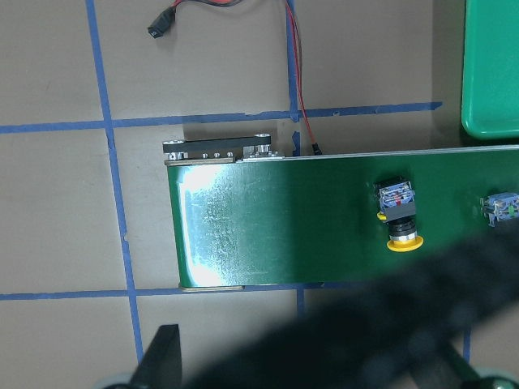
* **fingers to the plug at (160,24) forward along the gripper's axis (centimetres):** 30.5
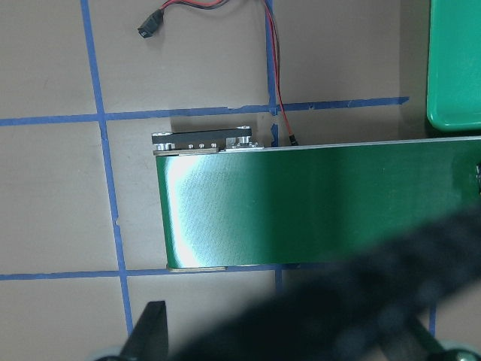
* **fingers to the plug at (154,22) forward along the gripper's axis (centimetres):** 30.8
